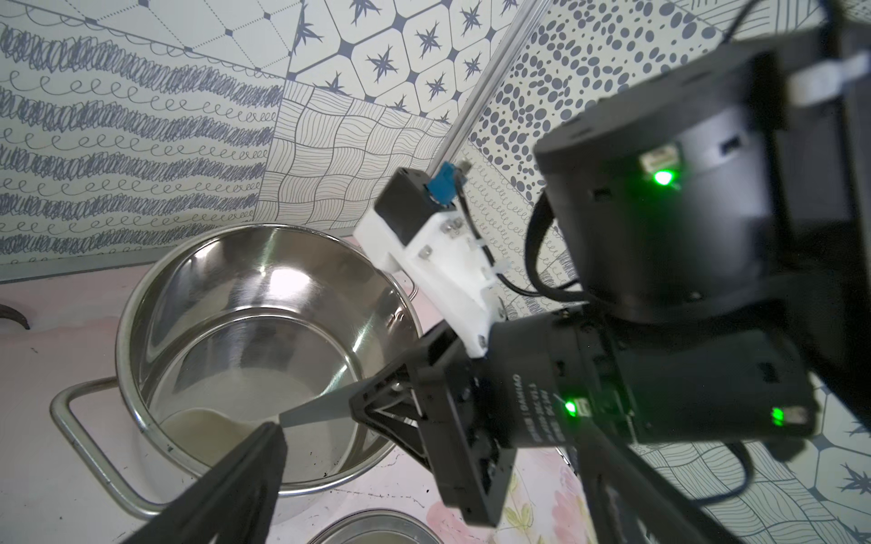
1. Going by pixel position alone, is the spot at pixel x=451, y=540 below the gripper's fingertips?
Yes.
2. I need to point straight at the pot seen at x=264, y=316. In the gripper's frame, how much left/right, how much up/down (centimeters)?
In gripper coordinates, pointing the fingers straight at the pot seen at x=264, y=316 calls for a shift of 24 centimeters left and 17 centimeters down.
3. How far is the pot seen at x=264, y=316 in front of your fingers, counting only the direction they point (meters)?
0.30 meters forward.
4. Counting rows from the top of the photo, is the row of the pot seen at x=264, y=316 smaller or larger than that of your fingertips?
The row number is smaller for the pot seen at x=264, y=316.
